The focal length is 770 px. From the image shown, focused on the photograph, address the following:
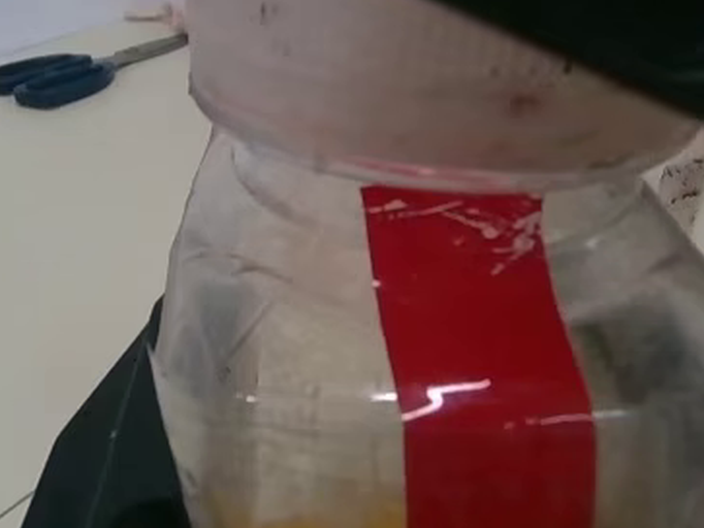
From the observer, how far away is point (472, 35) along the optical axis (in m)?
0.07

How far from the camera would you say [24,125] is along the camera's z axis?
0.47 meters

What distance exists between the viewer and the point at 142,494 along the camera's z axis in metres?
0.06

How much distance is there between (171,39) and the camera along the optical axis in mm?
608

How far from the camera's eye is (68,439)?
0.07 meters

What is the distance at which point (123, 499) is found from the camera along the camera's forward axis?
5.9cm

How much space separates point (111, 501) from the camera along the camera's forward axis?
0.06 metres

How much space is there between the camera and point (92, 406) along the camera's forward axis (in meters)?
0.07
